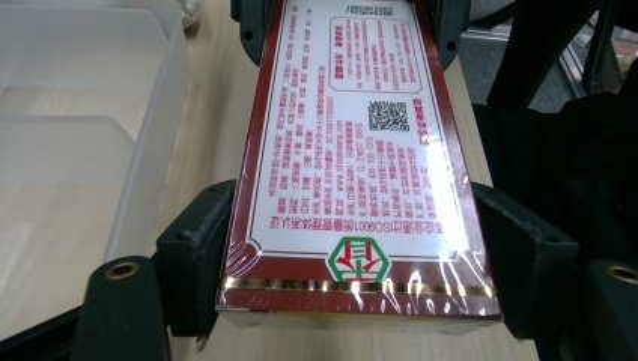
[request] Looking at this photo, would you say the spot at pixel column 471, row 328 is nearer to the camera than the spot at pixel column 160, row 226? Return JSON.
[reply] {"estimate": true}
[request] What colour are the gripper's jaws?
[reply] Black
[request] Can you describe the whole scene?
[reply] A gripper is holding a shiny, plastic-wrapped package covered in printed text above a light wood-look surface. A clear plastic container sits on the left. On the right, dark fabric and a grey floor can be seen in the background.
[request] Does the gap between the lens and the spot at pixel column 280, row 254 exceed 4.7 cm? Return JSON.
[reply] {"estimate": true}
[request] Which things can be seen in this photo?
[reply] A printed package held by gripper jaws, a translucent plastic container, a wooden-looking tabletop and some dark fabric are in view.
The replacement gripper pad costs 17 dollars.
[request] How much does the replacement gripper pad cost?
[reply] The replacement gripper pad costs 17 dollars.
